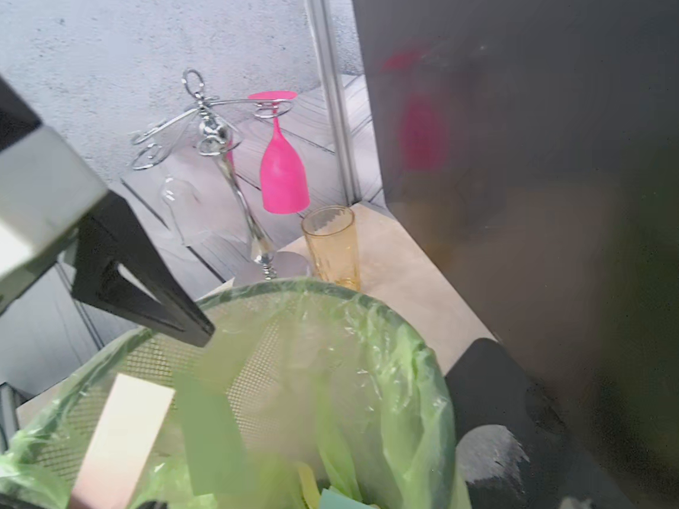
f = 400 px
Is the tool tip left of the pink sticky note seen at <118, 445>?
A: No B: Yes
A

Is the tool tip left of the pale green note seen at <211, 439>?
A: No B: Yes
A

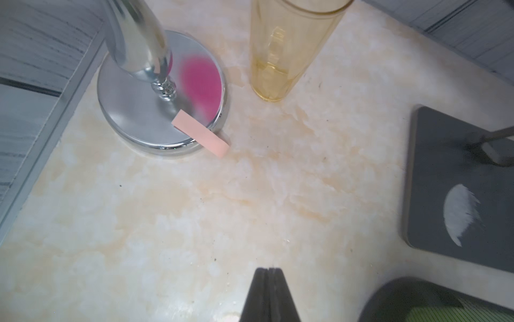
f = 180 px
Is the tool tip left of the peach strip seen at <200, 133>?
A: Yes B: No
B

